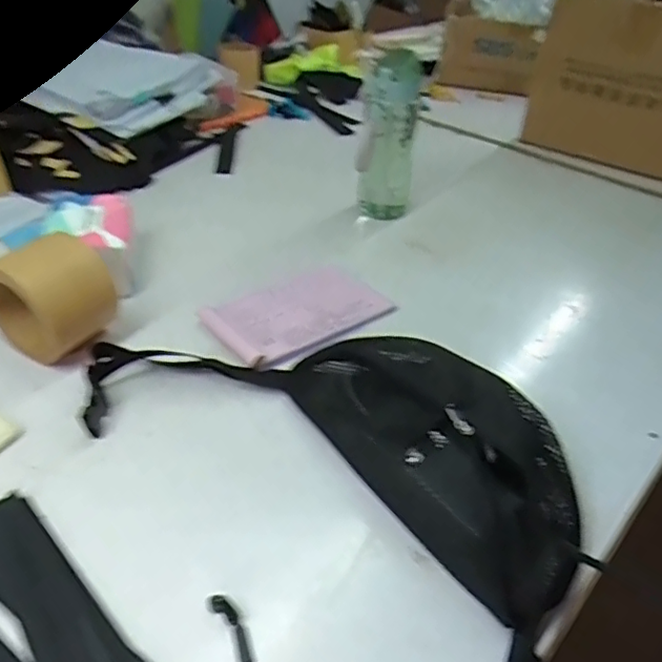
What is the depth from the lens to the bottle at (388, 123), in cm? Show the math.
Edge pixels: (397, 49), (378, 219)
Physical size across the line of sight ≈ 23.1 cm
Apparent size = √((397 - 378)² + (219 - 49)²) = 171 px
Focal length ≈ 590 px
Distance = focal length × physical size / apparent size = 590 × 23.1 / 171 = 79.7 cm
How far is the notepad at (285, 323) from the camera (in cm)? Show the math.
Edge pixels: (222, 343), (375, 290)
Physical size across the line of sight ≈ 17.7 cm
Apparent size = √((375 - 222)² + (343 - 290)²) = 162 px
Distance = focal length × physical size / apparent size = 590 × 17.7 / 162 = 64.5 cm
